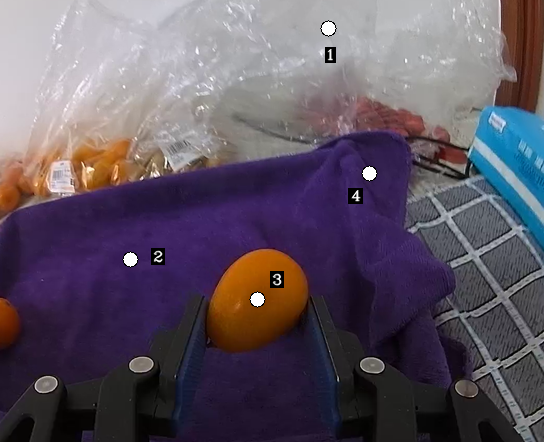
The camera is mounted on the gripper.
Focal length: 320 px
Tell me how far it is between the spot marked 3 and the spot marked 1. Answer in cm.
19.5
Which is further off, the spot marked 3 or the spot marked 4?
spot marked 4
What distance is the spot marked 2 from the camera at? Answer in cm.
22.7
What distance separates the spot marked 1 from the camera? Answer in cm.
19.9
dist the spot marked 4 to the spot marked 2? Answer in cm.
19.3
